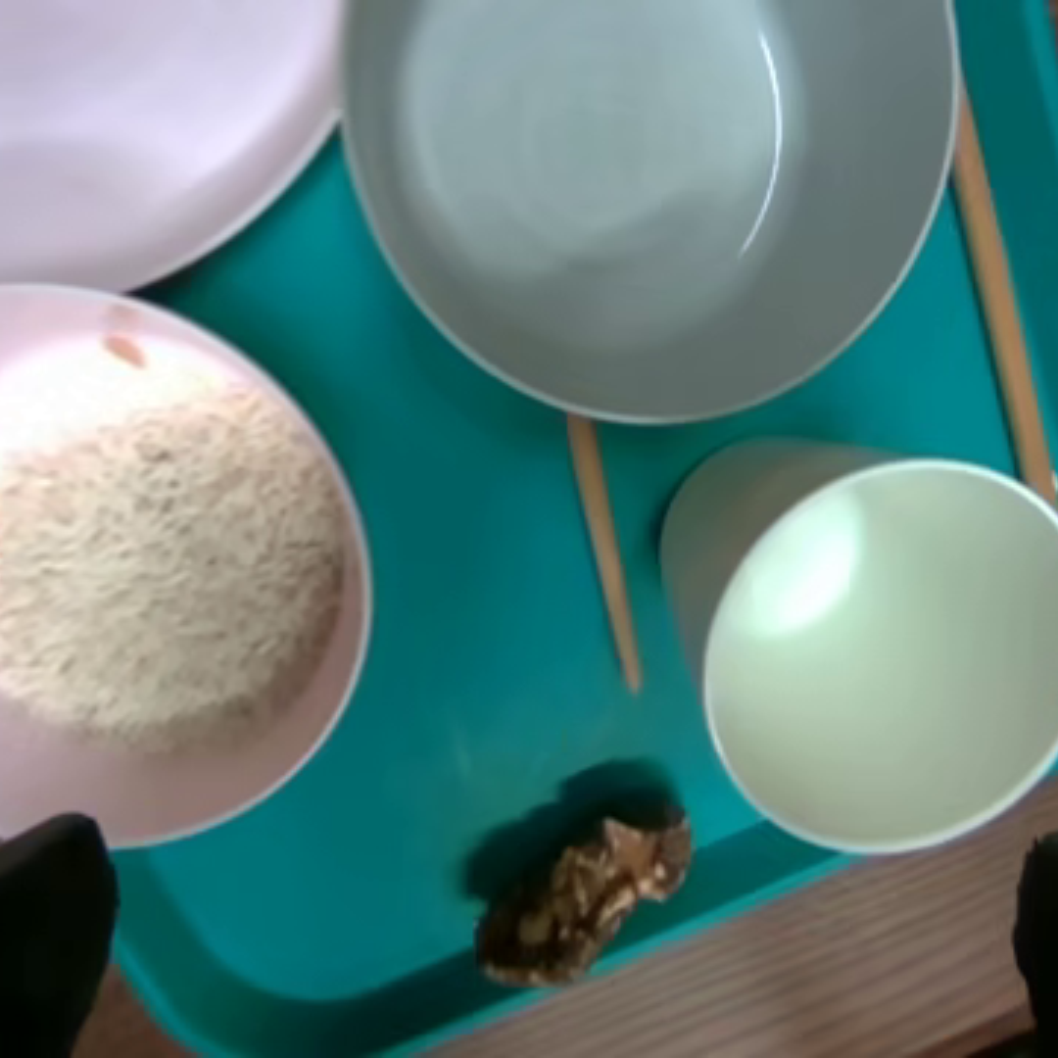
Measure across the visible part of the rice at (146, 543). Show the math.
Real size: about 7.8 cm
Edge pixels: (119, 413), (188, 741)
Apparent size = sqrt((188 - 119)^2 + (741 - 413)^2) = 335 px
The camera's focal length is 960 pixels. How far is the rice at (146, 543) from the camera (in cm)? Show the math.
Distance = focal length * real size / apparent size = 960 * 7.8 / 335 = 22.4 cm
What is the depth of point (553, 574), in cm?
25.1
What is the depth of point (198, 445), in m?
0.221
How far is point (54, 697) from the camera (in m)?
0.226
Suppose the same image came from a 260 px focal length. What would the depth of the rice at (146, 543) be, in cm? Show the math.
Distance = focal length * real size / apparent size = 260 * 7.8 / 335 = 6.1 cm
